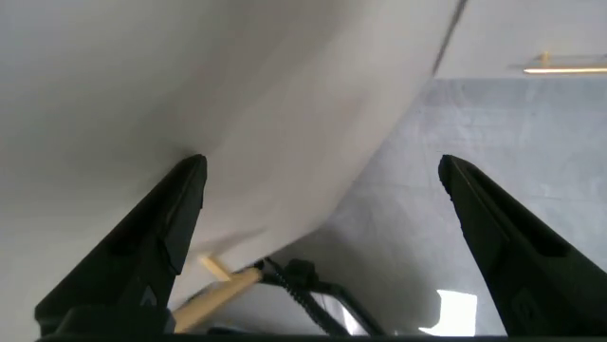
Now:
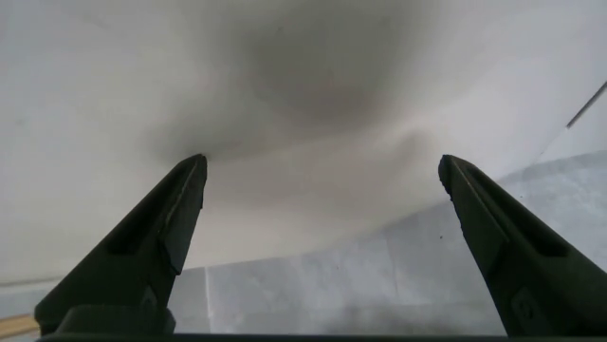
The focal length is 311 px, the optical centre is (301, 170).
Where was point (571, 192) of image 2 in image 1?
[451, 114]
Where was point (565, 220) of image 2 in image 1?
[440, 133]
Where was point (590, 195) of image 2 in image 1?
[461, 118]
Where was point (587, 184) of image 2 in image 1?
[463, 111]
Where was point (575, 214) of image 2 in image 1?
[447, 129]
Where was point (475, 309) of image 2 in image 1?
[358, 184]
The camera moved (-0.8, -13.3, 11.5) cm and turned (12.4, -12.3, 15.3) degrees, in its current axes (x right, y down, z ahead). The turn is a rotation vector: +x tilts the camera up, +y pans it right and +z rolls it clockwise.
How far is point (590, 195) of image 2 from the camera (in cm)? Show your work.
Same point in image 1: (461, 118)
Lens distortion: small
Corrected for the turn = (461, 118) rotated by (-12.4, 12.3, -15.3) degrees = (536, 128)
Disparity in y = 128 − 195 = -67 px
Pixels from centre = 128 − 170 = -42 px
Depth = (focal length × move down − pixels from centre × move ahead) / disparity = (311 × (-13.3) − (-42) × 11.5) / (-67) = (-4136.3 − (-483)) / (-67) = -3653.3 / (-67) = 54.5 cm
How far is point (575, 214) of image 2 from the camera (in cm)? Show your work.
Same point in image 1: (447, 129)
Lens distortion: small
Corrected for the turn = (447, 129) rotated by (-12.4, 12.3, -15.3) degrees = (525, 144)
Disparity in y = 144 − 214 = -70 px
Pixels from centre = 144 − 170 = -26 px
Depth = (focal length × move down − pixels from centre × move ahead) / disparity = (311 × (-13.3) − (-26) × 11.5) / (-70) = (-4136.3 − (-299)) / (-70) = -3837.3 / (-70) = 54.8 cm
